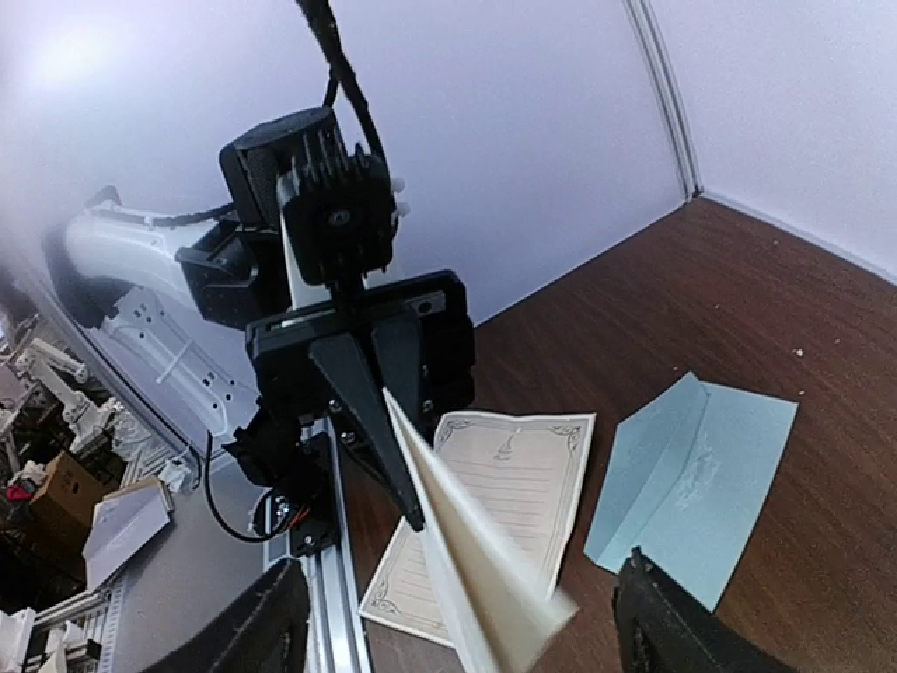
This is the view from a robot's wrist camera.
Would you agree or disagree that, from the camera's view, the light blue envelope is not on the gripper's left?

agree

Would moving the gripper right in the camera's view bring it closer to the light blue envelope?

yes

